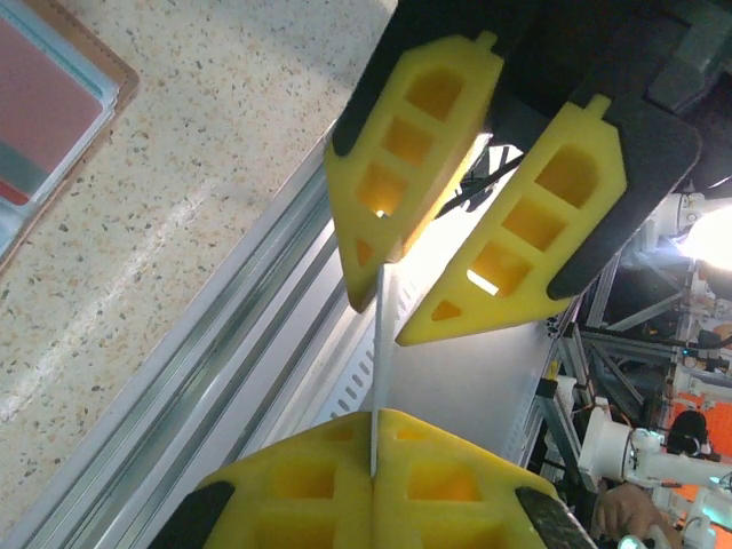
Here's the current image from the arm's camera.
How much larger is the depth of the spot at pixel (142, 100) than that of the reddish card at pixel (40, 109)? Use a full sentence.
=> From the camera, the spot at pixel (142, 100) is more distant than the reddish card at pixel (40, 109) by 0.037 m.
How much larger is the depth of the spot at pixel (565, 394) than that of the pinkish-tan leather-like card holder at pixel (124, 82)? Use a full sentence.
=> From the camera, the spot at pixel (565, 394) is more distant than the pinkish-tan leather-like card holder at pixel (124, 82) by 0.547 m.
How much larger is the depth of the spot at pixel (719, 389) than that of the spot at pixel (141, 358)? Use a full sentence.
=> From the camera, the spot at pixel (719, 389) is more distant than the spot at pixel (141, 358) by 2.055 m.
How much larger is the depth of the spot at pixel (659, 325) than that of the spot at pixel (15, 328)? Use a full sentence.
=> From the camera, the spot at pixel (659, 325) is more distant than the spot at pixel (15, 328) by 2.664 m.
In the actual world, the spot at pixel (262, 333) is how far from the spot at pixel (565, 394)? Use a full sentence.
=> Measured point to point, the spot at pixel (262, 333) and the spot at pixel (565, 394) are 0.636 m apart.
Work out how far the spot at pixel (262, 333) is from the camera's viewpoint. Use a full sentence.
=> In camera coordinates, the spot at pixel (262, 333) has a depth of 0.273 m.
